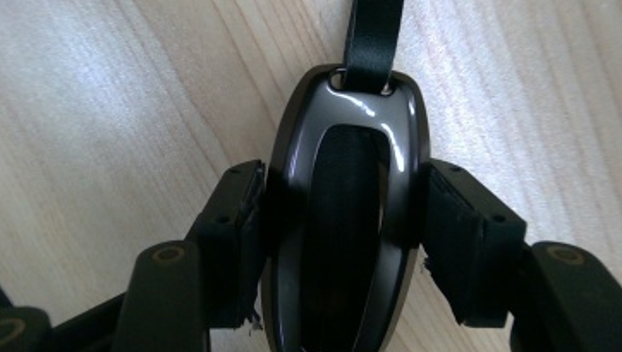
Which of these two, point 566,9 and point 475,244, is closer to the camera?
point 475,244

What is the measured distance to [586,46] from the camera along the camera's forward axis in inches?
4.15

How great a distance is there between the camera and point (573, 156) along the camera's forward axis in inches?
4.45

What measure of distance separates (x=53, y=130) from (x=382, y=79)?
9.9 centimetres

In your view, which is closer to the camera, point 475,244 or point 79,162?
point 475,244

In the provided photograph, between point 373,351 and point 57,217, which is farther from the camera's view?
point 57,217

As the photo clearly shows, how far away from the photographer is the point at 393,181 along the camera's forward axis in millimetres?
79

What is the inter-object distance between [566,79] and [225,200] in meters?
0.102

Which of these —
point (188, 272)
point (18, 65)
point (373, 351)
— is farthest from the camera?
point (18, 65)

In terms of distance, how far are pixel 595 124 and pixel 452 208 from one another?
0.071m

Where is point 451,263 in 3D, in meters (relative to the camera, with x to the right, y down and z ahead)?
(0.028, 0.018, 0.076)

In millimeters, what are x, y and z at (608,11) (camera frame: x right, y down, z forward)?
(83, -46, 103)

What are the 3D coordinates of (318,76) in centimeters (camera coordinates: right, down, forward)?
(0.2, -2.1, 7.8)

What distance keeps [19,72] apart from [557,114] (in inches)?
6.27

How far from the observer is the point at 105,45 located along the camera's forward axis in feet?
0.347

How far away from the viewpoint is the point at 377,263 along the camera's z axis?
0.082 m

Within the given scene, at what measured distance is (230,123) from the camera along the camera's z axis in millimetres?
111

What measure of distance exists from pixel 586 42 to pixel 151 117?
0.128 meters

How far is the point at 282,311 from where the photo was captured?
0.084m

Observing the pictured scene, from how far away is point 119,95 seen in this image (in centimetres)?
10.9

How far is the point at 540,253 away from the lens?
65 mm

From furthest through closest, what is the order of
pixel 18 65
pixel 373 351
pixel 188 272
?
pixel 18 65 > pixel 373 351 > pixel 188 272

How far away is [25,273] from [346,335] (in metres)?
0.110
